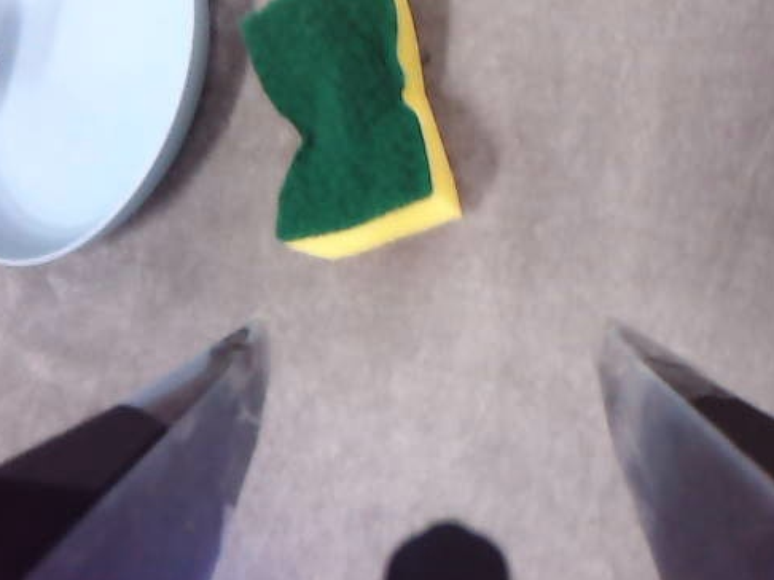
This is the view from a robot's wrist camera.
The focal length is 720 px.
I need the plate at (72, 59) at the sponge. Do I move it left or right in the picture?
[1] right
[2] left
1
Does sliding the plate at (72, 59) across to the sponge bring it closer to the camera or take it farther from the camera?
[1] farther
[2] closer
2
